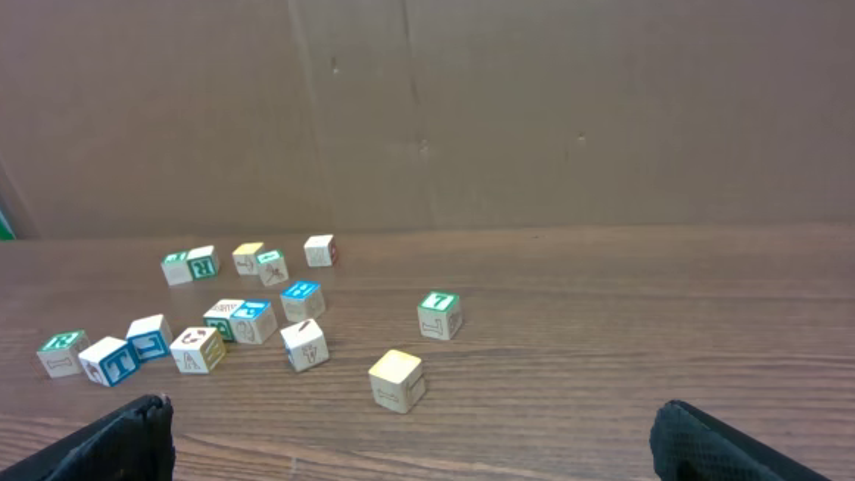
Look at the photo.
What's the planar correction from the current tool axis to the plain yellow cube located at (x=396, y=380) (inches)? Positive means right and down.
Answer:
(-0.9, 6.1)
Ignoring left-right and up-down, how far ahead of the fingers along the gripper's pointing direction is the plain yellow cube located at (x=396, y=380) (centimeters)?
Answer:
20.0
